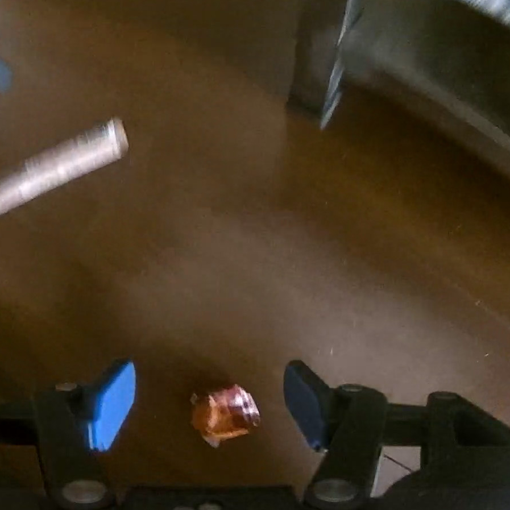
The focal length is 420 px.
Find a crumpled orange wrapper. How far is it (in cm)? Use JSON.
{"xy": [226, 413], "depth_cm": 26.5}
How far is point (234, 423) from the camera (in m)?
0.269
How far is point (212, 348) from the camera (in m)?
0.303
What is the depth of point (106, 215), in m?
0.327
